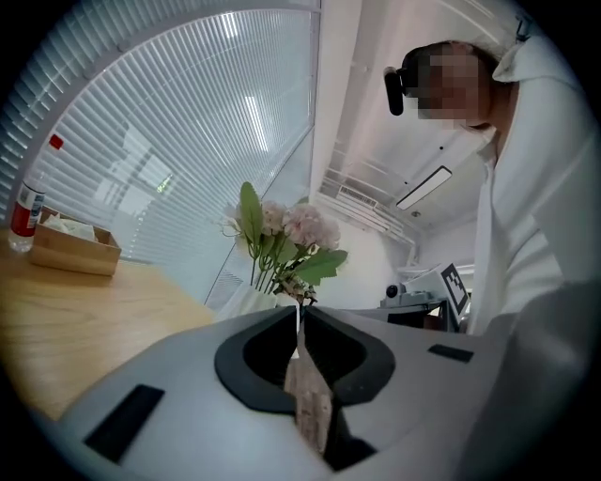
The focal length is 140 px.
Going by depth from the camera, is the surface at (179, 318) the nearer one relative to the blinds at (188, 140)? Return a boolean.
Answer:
True
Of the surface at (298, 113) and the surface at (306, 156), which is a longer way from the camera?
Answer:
The surface at (306, 156)
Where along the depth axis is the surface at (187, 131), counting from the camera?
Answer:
0.35 metres
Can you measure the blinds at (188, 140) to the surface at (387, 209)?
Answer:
4.01 metres
